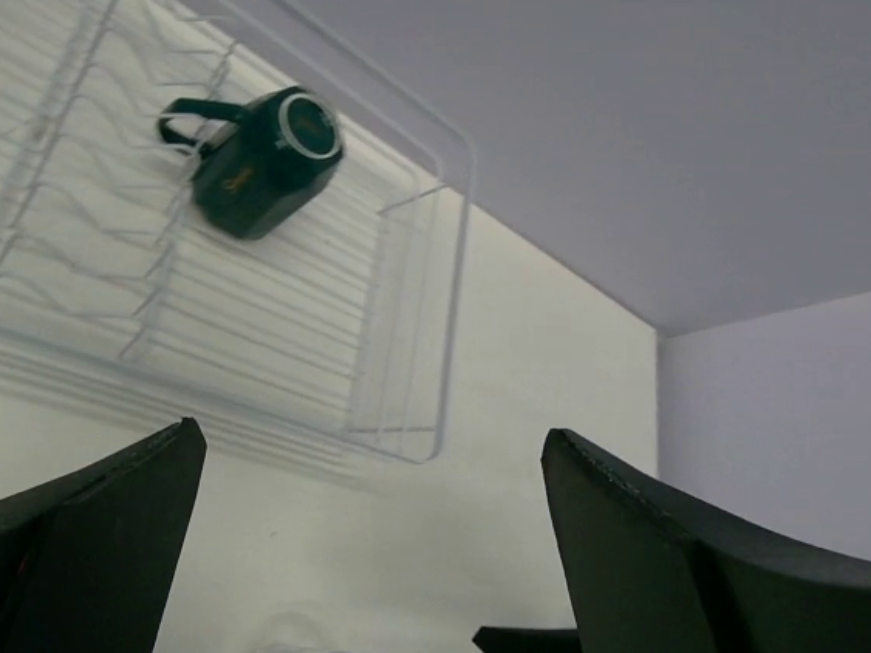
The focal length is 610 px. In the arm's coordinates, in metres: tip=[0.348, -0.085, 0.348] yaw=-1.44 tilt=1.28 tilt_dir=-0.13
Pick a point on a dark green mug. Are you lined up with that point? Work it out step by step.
Dark green mug: pixel (271, 160)
Where the gripper would land if lowered vertically: (55, 504)
Error right in the picture: about 0.068 m
Error up in the picture: about 0.225 m
Picture right, in the arm's axes = (cos(yaw), sin(yaw)) = (cos(-1.44), sin(-1.44)) = (0.130, -0.991)
Picture up, in the arm's axes = (-sin(yaw), cos(yaw)) = (0.991, 0.130)
Move = error right * picture right + error up * picture up = 0.068 * (0.130, -0.991) + 0.225 * (0.991, 0.130) = (0.232, -0.038) m
New position = tip + move = (0.348, -0.085) + (0.232, -0.038) = (0.580, -0.123) m
Length of the move = sqrt(0.232^2 + (-0.038)^2) = 0.235 m
Lined up (within 0.02 m)? 0.235 >= 0.02, so no
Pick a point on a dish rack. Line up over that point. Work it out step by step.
Dish rack: pixel (59, 242)
Where the gripper would land if lowered vertically: (55, 504)
Error right in the picture: about -0.028 m
Error up in the picture: about 0.179 m
Picture right, in the arm's axes = (cos(yaw), sin(yaw)) = (cos(-1.44), sin(-1.44)) = (0.130, -0.991)
Picture up, in the arm's axes = (-sin(yaw), cos(yaw)) = (0.991, 0.130)
Move = error right * picture right + error up * picture up = -0.028 * (0.130, -0.991) + 0.179 * (0.991, 0.130) = (0.174, 0.051) m
New position = tip + move = (0.348, -0.085) + (0.174, 0.051) = (0.522, -0.034) m
Length of the move = sqrt(0.174^2 + 0.051^2) = 0.181 m
Lined up already (within 0.02 m)? 0.181 >= 0.02, so no
